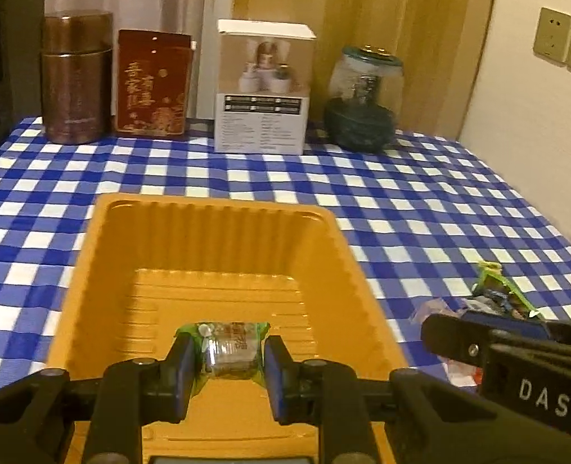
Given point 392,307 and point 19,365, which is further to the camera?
point 392,307

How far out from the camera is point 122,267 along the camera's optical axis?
0.339 metres

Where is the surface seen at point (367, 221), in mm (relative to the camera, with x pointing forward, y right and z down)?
(510, 101, -13)

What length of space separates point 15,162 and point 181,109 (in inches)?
10.12

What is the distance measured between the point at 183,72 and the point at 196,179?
167 millimetres

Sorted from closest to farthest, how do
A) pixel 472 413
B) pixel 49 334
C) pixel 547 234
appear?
1. pixel 472 413
2. pixel 49 334
3. pixel 547 234

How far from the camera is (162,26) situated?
1326mm

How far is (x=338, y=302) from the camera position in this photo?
0.328 m

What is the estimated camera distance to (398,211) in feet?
1.785

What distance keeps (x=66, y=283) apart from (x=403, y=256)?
34.9 centimetres

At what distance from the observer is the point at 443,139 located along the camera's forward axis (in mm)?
838

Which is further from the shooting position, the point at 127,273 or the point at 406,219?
the point at 406,219

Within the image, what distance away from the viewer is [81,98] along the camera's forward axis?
0.531 m

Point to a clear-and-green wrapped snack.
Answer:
[233,346]

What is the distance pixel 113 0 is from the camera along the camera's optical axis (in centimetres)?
124.5

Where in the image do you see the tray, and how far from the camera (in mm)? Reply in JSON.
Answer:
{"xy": [108, 246], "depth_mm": 313}

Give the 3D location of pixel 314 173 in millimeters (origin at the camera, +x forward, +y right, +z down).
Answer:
(592, 41, -83)

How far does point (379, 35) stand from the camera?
69.0cm

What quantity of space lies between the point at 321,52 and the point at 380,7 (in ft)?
0.466
